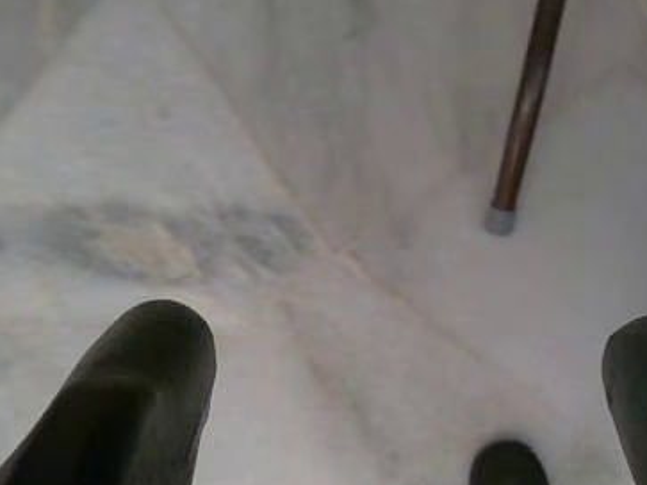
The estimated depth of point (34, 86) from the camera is 74 cm.
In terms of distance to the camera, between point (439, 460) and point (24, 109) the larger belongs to point (24, 109).
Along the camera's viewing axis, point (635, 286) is 61 cm out.
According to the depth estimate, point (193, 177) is 69 cm from the camera.
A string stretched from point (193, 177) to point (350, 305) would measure 19 cm.
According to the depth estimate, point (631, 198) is 63 cm from the camera.
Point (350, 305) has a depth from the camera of 64 cm.
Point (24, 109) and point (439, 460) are 52 cm apart.
